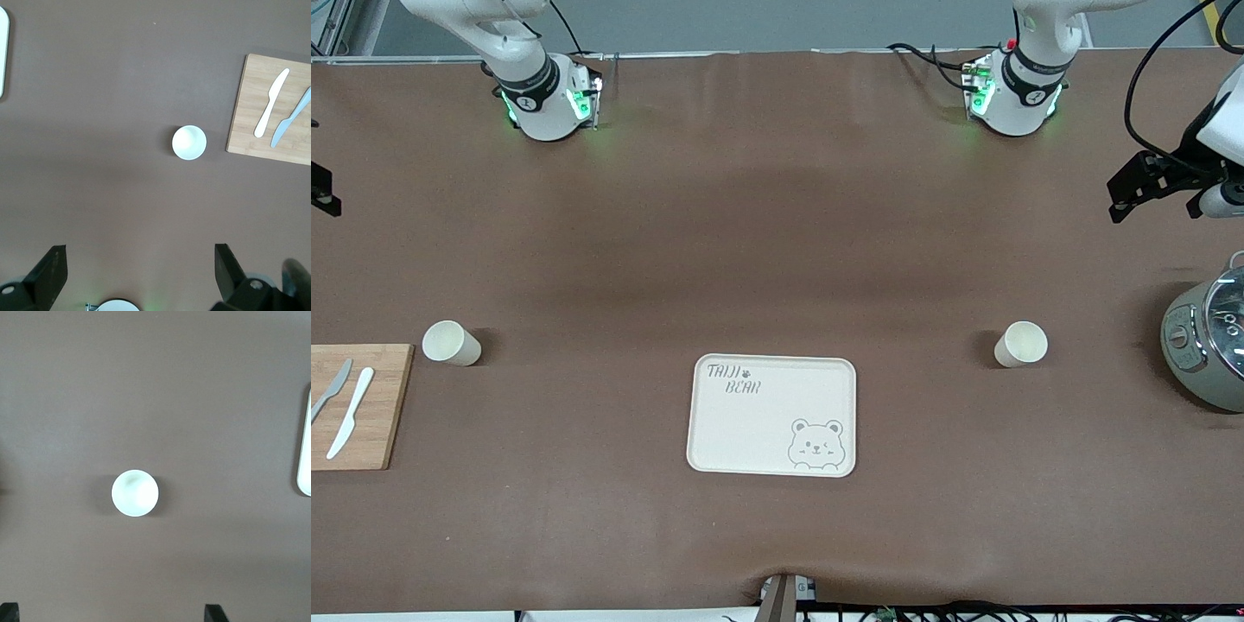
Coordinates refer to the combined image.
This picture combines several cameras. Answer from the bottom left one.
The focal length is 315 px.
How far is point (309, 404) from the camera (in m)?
0.575
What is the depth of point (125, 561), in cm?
61.5
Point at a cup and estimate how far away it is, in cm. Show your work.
Pixel: (133, 493)
Endpoints: (111, 493), (159, 493)
Apparent span = 159 - 111 = 48 px
Physical span ≈ 7.9 cm
Distance = focal length * physical span / apparent span = 315 * 7.9 / 48 = 51.8 cm
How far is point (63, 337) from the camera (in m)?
0.579
